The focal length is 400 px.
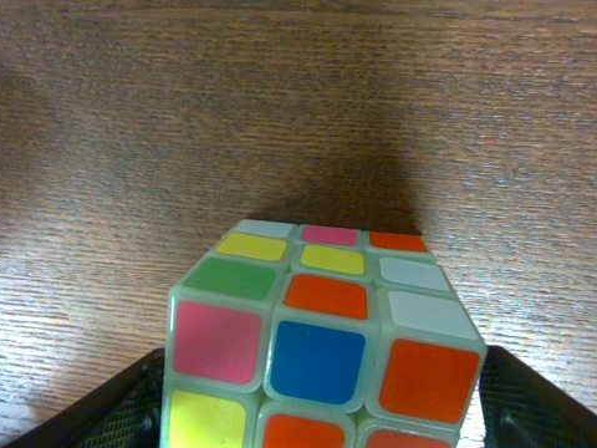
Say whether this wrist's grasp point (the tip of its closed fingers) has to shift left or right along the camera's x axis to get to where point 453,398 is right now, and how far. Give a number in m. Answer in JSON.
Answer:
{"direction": "right", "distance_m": 0.023}

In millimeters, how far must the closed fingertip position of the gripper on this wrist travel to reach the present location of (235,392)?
27

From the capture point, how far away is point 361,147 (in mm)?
115

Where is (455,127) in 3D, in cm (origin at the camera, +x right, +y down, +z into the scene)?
(4.4, -2.7, 11.0)

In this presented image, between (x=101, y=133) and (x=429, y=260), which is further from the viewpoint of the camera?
(x=101, y=133)

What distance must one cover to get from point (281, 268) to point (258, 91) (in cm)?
5.6

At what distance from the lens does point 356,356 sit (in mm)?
68

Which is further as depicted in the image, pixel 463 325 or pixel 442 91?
pixel 442 91

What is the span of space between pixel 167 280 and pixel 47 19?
84 millimetres

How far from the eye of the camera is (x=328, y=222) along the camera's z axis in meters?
0.122

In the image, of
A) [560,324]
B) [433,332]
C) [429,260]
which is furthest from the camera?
[560,324]

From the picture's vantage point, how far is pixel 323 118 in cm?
11.4

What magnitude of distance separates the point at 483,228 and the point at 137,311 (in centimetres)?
11.5

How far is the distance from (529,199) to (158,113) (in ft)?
0.363

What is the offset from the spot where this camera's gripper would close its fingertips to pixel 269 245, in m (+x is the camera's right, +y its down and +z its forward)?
(-0.011, -0.029, 0.001)

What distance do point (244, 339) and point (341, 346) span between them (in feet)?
0.055

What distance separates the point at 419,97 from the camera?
10.9cm

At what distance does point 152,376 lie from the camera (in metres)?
0.084

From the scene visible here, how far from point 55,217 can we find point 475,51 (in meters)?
0.136

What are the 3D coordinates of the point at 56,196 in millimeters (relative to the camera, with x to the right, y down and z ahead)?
(-77, -9, 132)

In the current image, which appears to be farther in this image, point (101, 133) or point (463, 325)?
point (101, 133)

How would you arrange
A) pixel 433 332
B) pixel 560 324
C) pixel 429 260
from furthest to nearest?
pixel 560 324, pixel 429 260, pixel 433 332

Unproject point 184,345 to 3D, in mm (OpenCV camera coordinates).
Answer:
(-20, 21, 72)

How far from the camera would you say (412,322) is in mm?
69

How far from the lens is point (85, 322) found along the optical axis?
14.3cm

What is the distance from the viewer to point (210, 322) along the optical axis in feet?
0.229

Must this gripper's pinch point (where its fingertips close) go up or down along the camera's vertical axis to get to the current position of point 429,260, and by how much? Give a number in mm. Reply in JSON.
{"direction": "up", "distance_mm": 25}
